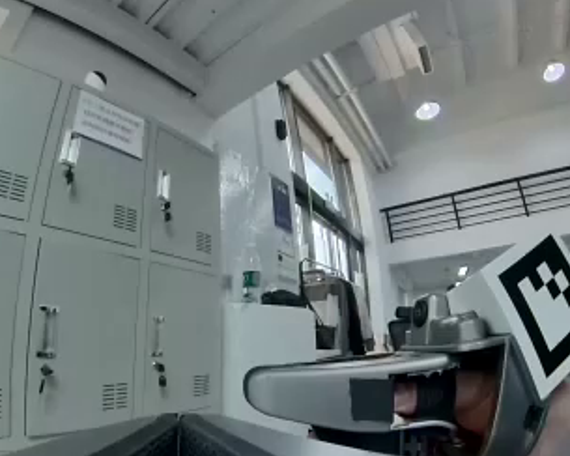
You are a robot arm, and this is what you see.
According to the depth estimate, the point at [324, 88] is 16.0 ft from the camera.
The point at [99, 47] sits 4.0 ft from the camera.
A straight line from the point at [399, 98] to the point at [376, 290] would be 11.5 ft long.
